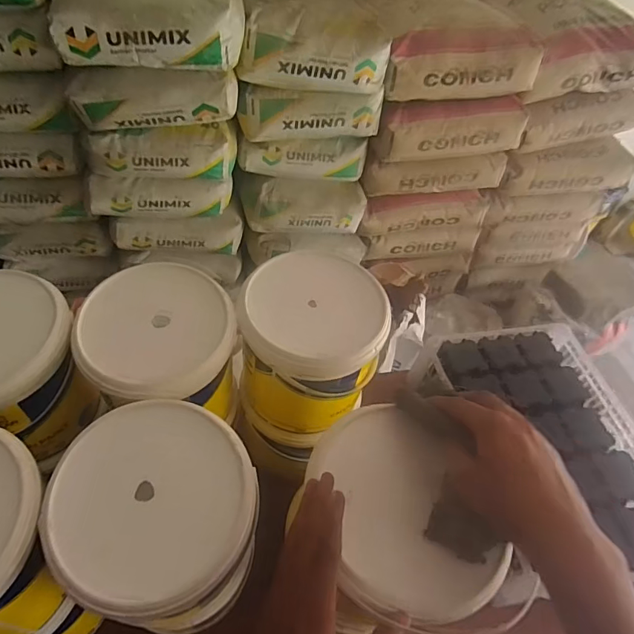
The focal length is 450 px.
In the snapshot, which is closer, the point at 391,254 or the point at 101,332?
the point at 101,332

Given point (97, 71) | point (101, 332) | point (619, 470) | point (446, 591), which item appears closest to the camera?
point (446, 591)

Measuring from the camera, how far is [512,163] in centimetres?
138.0

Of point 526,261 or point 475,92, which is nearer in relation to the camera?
point 475,92

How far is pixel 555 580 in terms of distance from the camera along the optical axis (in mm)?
318

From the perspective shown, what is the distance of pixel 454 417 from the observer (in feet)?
1.332

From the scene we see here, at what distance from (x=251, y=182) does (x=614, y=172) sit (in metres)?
1.060

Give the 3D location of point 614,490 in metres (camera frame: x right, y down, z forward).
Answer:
(0.422, 0.249, 0.701)

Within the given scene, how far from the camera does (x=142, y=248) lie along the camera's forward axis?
1153mm

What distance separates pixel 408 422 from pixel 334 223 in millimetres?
916

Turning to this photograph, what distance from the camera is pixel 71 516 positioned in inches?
14.47

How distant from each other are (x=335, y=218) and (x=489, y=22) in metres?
0.607

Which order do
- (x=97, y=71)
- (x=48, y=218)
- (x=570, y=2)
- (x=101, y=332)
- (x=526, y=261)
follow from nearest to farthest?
(x=101, y=332), (x=97, y=71), (x=48, y=218), (x=570, y=2), (x=526, y=261)

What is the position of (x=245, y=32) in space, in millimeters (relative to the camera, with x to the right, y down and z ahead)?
(-152, -592, 913)

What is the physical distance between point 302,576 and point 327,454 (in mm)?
107

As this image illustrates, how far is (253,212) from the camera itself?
1215mm

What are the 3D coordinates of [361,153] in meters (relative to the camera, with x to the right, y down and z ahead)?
(0.113, -0.438, 1.214)

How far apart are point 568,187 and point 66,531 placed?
153.7 centimetres

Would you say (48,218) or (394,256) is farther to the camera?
(394,256)

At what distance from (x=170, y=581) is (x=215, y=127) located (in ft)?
3.096

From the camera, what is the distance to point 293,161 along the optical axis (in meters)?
1.168

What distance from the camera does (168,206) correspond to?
109.1 cm

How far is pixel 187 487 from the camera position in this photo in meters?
0.402
